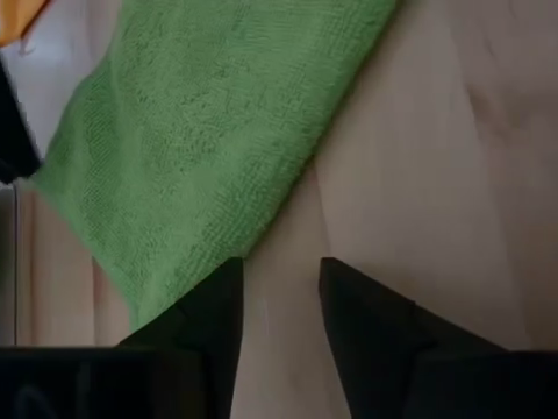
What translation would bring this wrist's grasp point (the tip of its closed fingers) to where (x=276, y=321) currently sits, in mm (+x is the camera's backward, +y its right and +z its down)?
(-22, -4, 19)

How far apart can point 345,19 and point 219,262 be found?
0.306 ft

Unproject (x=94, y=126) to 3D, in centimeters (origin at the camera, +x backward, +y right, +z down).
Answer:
(-19.3, -9.8, -4.4)

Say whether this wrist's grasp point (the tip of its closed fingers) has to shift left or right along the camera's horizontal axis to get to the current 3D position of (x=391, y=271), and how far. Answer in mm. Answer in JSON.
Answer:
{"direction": "right", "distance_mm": 30}

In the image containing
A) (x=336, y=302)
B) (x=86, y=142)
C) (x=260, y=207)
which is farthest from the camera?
(x=86, y=142)

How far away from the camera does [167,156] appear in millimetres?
165

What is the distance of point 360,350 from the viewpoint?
78mm

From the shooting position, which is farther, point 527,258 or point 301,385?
point 301,385

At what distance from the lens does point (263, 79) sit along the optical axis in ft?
0.458

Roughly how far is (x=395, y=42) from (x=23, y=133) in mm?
173

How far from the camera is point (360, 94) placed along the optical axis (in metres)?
0.124

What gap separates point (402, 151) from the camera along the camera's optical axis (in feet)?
0.376

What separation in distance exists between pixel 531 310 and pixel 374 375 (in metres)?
0.048

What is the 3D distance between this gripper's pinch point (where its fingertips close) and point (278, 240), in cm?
2.7

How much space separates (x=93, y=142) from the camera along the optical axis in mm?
192

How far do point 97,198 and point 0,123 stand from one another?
55mm

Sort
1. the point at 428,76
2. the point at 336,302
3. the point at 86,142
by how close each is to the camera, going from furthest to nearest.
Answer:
the point at 86,142
the point at 428,76
the point at 336,302

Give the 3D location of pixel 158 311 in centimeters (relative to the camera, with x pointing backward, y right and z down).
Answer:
(-15.2, -5.0, 4.2)

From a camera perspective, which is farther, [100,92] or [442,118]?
[100,92]

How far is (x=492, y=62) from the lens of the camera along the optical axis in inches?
4.11

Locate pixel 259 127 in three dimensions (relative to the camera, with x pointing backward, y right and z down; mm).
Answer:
(-137, -7, -30)

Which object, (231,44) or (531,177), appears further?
(231,44)

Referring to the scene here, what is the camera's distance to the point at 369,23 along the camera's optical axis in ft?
0.390

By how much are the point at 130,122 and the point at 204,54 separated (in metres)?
0.052

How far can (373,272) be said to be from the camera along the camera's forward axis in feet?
0.378

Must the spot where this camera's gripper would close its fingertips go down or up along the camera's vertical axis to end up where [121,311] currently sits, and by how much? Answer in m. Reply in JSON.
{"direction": "down", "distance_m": 0.030}

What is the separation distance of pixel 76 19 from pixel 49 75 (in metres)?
0.045
